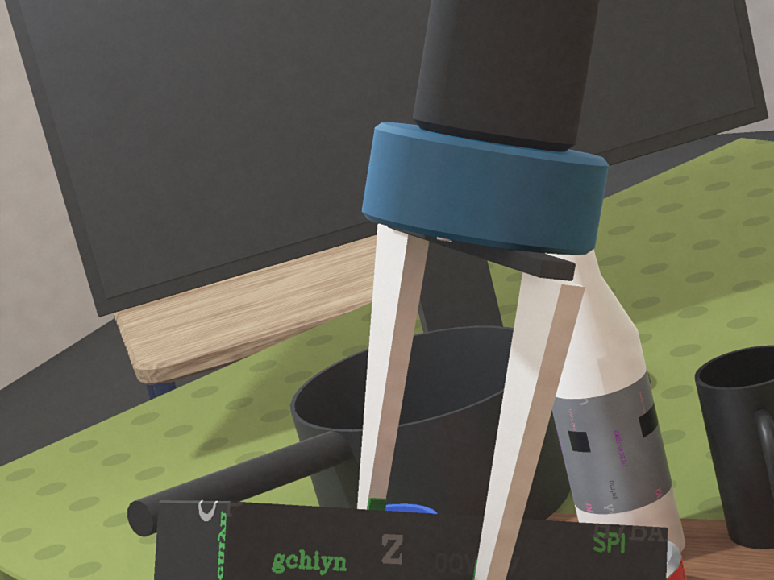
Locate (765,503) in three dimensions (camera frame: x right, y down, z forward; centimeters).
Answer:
(22.2, 12.5, 139.9)

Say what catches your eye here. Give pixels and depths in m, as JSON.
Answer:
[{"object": "bottle", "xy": [611, 416], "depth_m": 1.392}]

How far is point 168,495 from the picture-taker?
4.554ft

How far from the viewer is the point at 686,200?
2113 millimetres

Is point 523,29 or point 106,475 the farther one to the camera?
point 106,475

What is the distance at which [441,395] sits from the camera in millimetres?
1645

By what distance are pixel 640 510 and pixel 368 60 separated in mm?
425

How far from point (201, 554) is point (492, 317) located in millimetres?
999

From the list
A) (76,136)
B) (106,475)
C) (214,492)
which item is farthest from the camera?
(106,475)

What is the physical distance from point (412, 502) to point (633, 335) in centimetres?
19.4

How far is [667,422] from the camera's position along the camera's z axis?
64.45 inches

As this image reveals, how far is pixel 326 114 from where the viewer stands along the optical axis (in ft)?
5.50

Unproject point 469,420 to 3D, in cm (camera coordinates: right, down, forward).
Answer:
(5.1, 8.1, 148.1)

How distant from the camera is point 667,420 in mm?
1640

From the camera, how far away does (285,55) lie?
1.66 m

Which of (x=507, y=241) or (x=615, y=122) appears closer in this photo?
(x=507, y=241)

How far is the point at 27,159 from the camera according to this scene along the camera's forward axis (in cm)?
470.3

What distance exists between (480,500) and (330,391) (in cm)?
16.5
